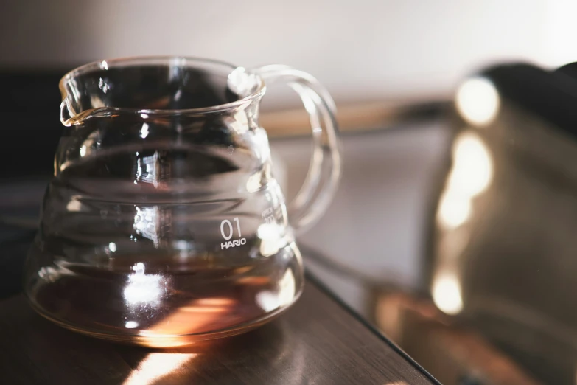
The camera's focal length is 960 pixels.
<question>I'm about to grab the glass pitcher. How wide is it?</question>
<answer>I'd put it at 12.5cm.</answer>
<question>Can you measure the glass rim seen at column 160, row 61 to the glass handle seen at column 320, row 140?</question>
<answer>It comes to 8.4cm.</answer>
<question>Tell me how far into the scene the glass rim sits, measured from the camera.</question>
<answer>I'd say 39.8cm.</answer>
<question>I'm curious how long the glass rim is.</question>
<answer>It's about 8.1cm long.</answer>
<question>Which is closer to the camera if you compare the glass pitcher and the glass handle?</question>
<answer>That's the glass pitcher.</answer>
